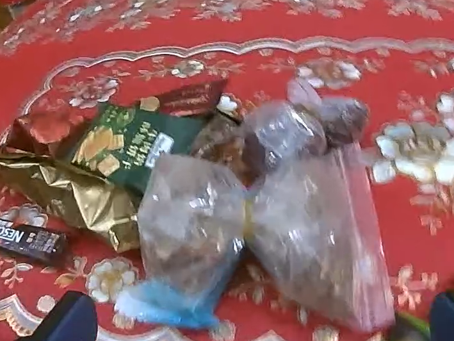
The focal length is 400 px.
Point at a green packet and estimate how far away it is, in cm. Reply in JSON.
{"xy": [123, 144], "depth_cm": 22.1}
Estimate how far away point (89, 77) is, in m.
0.34
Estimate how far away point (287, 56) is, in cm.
31.9
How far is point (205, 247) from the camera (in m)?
0.16
